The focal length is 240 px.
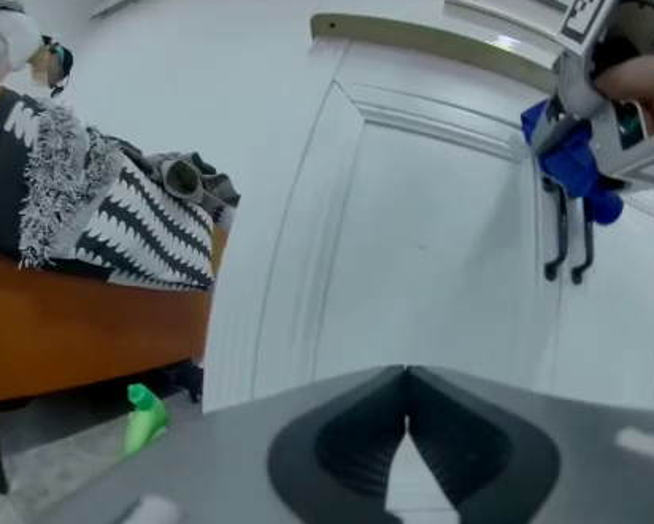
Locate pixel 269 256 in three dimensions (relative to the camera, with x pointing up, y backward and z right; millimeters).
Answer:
(5, -223, -53)

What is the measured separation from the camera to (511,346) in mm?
176

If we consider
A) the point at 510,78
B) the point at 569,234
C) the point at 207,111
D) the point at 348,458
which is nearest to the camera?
the point at 348,458

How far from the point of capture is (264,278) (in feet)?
0.727

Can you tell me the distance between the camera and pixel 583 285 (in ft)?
0.540

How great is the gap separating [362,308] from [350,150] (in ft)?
0.512

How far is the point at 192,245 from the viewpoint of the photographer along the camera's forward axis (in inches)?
21.58

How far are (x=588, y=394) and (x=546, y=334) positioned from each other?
0.105 m

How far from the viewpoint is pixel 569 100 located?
90mm

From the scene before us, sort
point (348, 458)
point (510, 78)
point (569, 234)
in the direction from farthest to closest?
point (510, 78) → point (569, 234) → point (348, 458)

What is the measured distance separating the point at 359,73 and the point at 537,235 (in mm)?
281

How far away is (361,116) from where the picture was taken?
23.2 centimetres

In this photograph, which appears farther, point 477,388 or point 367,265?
point 367,265

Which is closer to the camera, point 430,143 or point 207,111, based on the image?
point 430,143

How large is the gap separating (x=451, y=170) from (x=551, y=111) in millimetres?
115

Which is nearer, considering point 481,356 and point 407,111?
point 481,356

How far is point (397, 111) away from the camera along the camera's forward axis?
0.226 m

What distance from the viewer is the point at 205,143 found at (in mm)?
871

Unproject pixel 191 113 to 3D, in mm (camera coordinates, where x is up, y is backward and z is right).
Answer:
(613, -920, -620)

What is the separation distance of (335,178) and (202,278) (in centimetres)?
46.0

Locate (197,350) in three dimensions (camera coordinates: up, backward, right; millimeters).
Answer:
(-264, -713, -401)

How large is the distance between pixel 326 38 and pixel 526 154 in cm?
30.8

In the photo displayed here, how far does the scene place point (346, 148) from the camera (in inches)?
9.00
